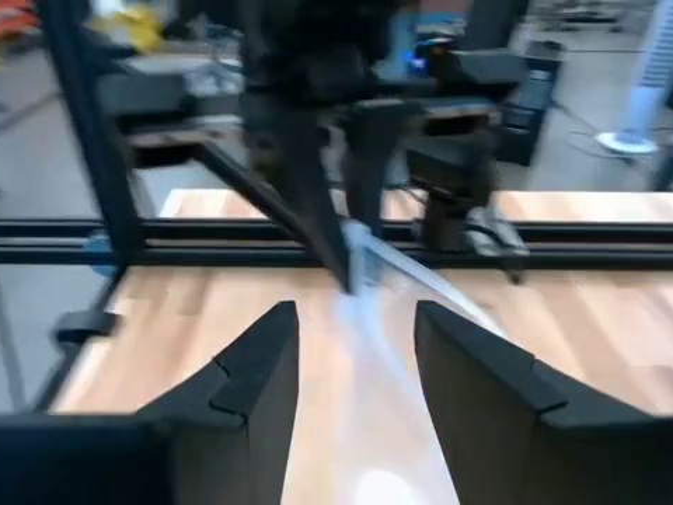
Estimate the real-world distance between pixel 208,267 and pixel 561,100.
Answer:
332 cm
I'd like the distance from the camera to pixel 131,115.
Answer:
18 cm
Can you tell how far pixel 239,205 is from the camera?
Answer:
62 cm
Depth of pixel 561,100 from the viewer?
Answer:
317 cm
